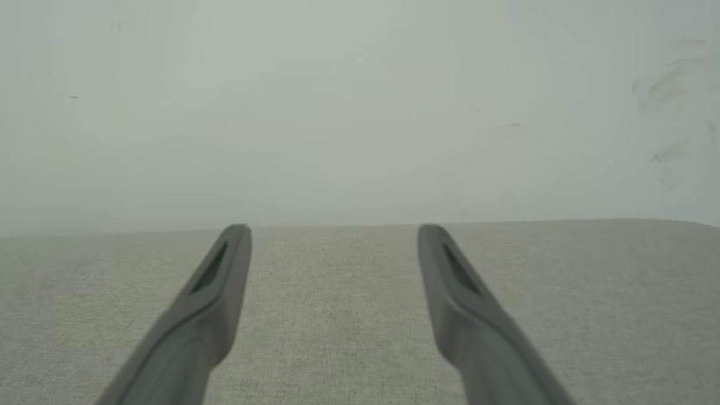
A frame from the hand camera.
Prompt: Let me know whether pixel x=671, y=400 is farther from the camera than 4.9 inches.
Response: Yep

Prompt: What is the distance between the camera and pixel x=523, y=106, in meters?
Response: Roughly 0.590 meters

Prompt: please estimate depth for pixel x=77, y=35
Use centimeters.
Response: Roughly 59.2 centimeters

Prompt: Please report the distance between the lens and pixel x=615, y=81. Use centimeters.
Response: Roughly 57.0 centimeters

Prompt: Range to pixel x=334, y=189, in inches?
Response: Roughly 25.8 inches

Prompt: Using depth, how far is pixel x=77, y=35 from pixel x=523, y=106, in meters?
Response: Roughly 0.647 meters

